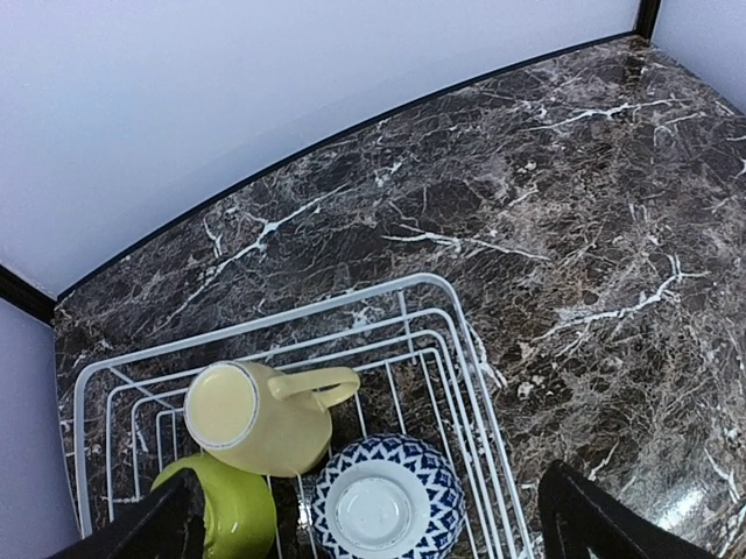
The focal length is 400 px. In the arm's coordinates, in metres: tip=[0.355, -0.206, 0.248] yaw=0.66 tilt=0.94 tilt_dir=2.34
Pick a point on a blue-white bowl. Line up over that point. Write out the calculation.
Blue-white bowl: at (389, 494)
Spot straight below the gripper: (409, 487)
Gap right in the picture ≈ -0.012 m
Gap up in the picture ≈ -0.003 m
Picture right, in the arm's axes = (cos(yaw), sin(yaw)) = (cos(0.66), sin(0.66)) = (0.790, 0.613)
Picture up, in the arm's axes = (-sin(yaw), cos(yaw)) = (-0.613, 0.790)
Move = gap right * picture right + gap up * picture up = -0.012 * (0.790, 0.613) + (-0.003) * (-0.613, 0.790) = (-0.008, -0.010) m
Target = tip + move = (0.355, -0.206) + (-0.008, -0.010) = (0.347, -0.216) m
Length of the move = sqrt((-0.008)^2 + (-0.010)^2) = 0.013 m
Lined up to begin with (within 0.02 m)? 0.013 < 0.02, so yes
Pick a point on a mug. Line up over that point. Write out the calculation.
Mug: at (260, 418)
Spot straight below the gripper: (409, 487)
Gap right in the picture ≈ -0.081 m
Gap up in the picture ≈ 0.040 m
Picture right, in the arm's axes = (cos(yaw), sin(yaw)) = (cos(0.66), sin(0.66)) = (0.790, 0.613)
Picture up, in the arm's axes = (-sin(yaw), cos(yaw)) = (-0.613, 0.790)
Move = gap right * picture right + gap up * picture up = -0.081 * (0.790, 0.613) + 0.040 * (-0.613, 0.790) = (-0.089, -0.018) m
Target = tip + move = (0.355, -0.206) + (-0.089, -0.018) = (0.266, -0.224) m
Length of the move = sqrt((-0.089)^2 + (-0.018)^2) = 0.091 m
Lined up to begin with (within 0.02 m)? 0.091 >= 0.02, so no
